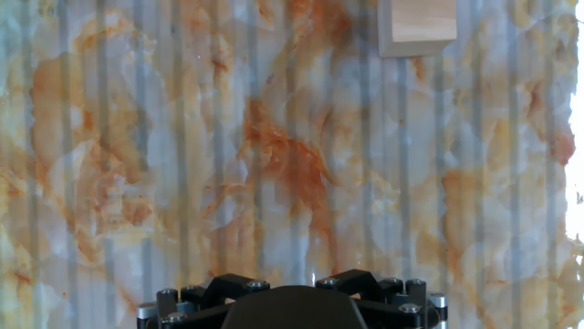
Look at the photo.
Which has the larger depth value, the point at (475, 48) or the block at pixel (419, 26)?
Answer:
point at (475, 48)
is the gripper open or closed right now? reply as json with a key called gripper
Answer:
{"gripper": "open"}
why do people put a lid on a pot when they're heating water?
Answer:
it keeps the heat in so the water boils faster.
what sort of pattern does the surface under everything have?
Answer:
orange and white marble-like swirls
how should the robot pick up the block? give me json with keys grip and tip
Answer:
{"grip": "pinch two opposite sides", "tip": "line the fingers up with its flat faces before closing"}
